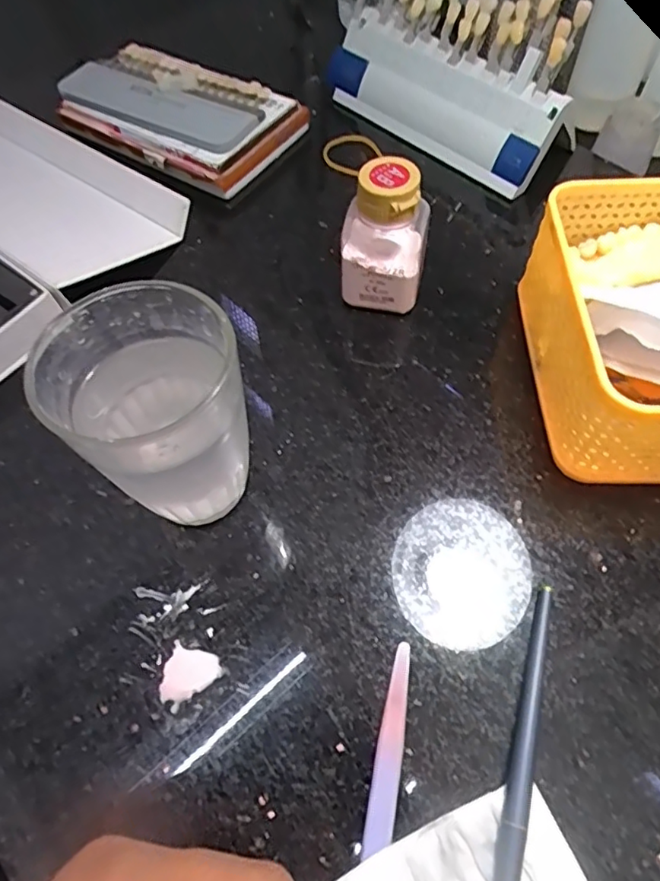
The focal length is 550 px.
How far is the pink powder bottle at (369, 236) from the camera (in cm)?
28.3
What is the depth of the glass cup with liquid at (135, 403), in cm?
22.0
